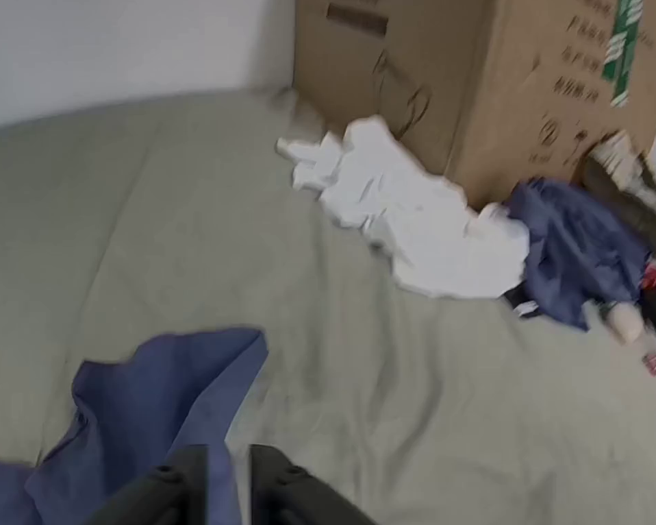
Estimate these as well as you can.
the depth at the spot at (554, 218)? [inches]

16 in.

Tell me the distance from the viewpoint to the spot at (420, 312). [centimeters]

36 cm.

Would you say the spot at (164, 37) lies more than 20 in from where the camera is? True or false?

true

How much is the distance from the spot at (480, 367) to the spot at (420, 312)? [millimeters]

About 75 mm apart.

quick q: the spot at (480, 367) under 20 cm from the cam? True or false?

false

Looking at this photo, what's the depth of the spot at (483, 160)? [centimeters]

45 cm or so.

